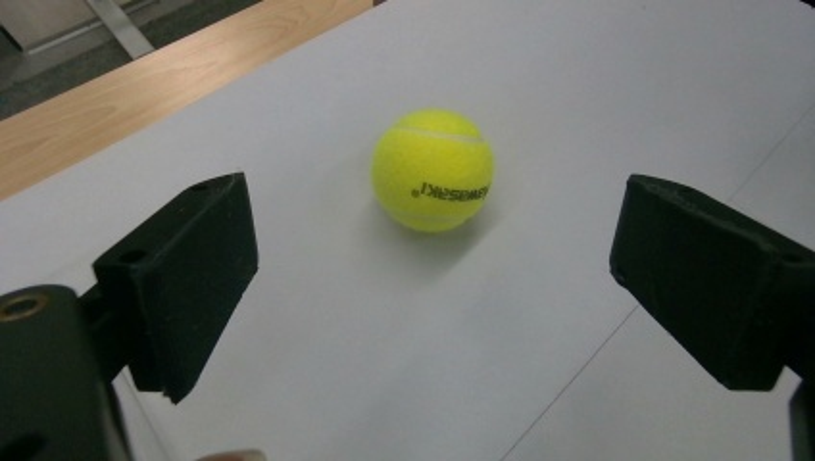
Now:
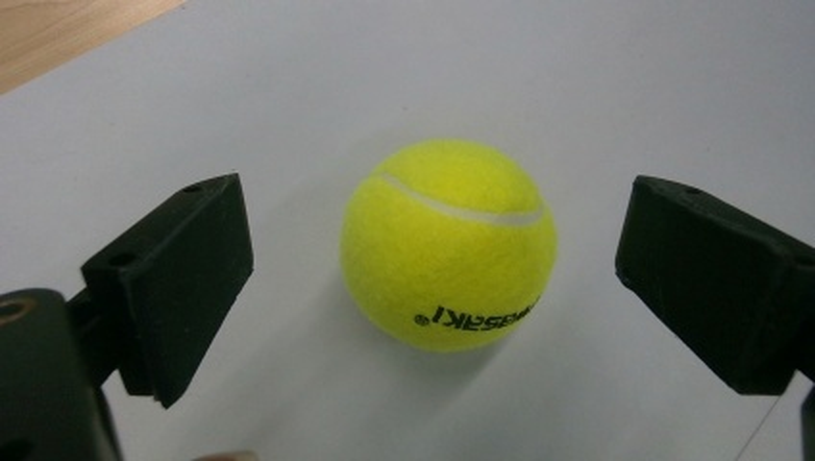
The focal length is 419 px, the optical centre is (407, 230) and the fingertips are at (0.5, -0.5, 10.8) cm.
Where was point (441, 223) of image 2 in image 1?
[423, 139]
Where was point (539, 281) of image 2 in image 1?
[481, 175]
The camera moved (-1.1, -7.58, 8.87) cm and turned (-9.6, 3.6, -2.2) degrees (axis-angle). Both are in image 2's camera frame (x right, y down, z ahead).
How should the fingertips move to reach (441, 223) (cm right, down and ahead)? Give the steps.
Match in image 1: (423, 139)
Lens distortion: small
Corrected for the turn = (423, 139) rotated by (9.6, -3.6, 2.2) degrees = (402, 62)
Parallax in y = 62 - 223 = -161 px
Pixels from centre = 62 - 230 = -168 px
Depth = (focal length × move down - pixels from centre × move ahead) / parallax = (419 × (-7.58) - (-168) × 8.87) / (-161) = (-3176.02 - (-1490.16)) / (-161) = -1685.86 / (-161) = 10.5 cm
Right of the camera = (x - centre x) × depth / focal length = (441 - 407) × 10.5 / 419 = 0.9 cm
Down from the camera = (y - centre y) × depth / focal length = (223 - 230) × 10.5 / 419 = -0.2 cm
From the fingertips = (right, down, depth) - fingertips = (0.9, -0.2, 10.5) - (0.5, -0.5, 10.8) = (0.4, 0.3, -0.3) cm
Between the fingers? yes
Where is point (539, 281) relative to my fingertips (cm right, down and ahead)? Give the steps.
Match in image 1: (481, 175)
Lens distortion: small
Corrected for the turn = (481, 175) rotated by (9.6, -3.6, 2.2) degrees = (460, 105)
Parallax in y = 105 - 281 = -176 px
Pixels from centre = 105 - 230 = -125 px
Depth = (focal length × move down - pixels from centre × move ahead) / parallax = (419 × (-7.58) - (-125) × 8.87) / (-176) = (-3176.02 - (-1108.75)) / (-176) = -2067.27 / (-176) = 11.7 cm
Right of the camera = (x - centre x) × depth / focal length = (539 - 407) × 11.7 / 419 = 3.7 cm
Down from the camera = (y - centre y) × depth / focal length = (281 - 230) × 11.7 / 419 = 1.4 cm
From the fingertips = (right, down, depth) - fingertips = (3.7, 1.4, 11.7) - (0.5, -0.5, 10.8) = (3.2, 1.9, 0.9) cm
Between the fingers? no
